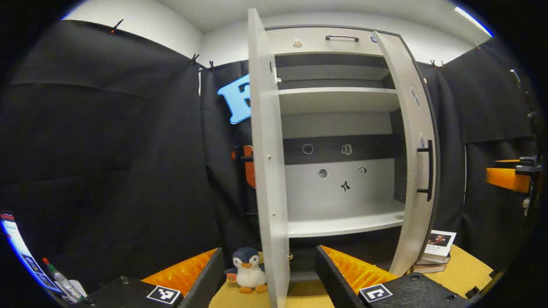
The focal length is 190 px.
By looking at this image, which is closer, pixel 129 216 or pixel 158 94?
pixel 129 216

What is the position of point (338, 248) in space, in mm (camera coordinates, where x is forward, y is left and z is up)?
(662, -274, -446)

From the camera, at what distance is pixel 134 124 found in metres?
0.630

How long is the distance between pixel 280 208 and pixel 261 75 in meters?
0.268

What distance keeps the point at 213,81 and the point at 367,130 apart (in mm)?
952

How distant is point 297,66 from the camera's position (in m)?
0.569

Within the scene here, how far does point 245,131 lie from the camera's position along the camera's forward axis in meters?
1.082

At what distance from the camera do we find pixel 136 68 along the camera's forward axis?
1.934 feet

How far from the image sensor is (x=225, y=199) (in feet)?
3.594

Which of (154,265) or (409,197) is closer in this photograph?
(409,197)

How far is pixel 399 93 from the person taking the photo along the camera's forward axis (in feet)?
1.045

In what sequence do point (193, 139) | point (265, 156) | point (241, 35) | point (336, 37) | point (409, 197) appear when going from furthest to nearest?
point (241, 35) → point (193, 139) → point (336, 37) → point (409, 197) → point (265, 156)

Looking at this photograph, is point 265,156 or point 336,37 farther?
point 336,37

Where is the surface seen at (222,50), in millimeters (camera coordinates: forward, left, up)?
(1453, 472, 1106)

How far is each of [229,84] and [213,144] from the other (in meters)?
0.435

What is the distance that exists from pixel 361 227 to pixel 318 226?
129 millimetres

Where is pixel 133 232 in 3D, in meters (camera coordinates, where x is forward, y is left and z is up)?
(0.555, 0.598, -0.357)

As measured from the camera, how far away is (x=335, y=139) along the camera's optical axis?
2.342 feet

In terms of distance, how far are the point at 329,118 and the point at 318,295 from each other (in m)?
0.764

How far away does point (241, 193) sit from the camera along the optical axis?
107.5 cm

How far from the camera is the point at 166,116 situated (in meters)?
0.802

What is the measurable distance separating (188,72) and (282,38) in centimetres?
69.5

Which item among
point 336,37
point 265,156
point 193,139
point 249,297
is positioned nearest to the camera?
point 265,156
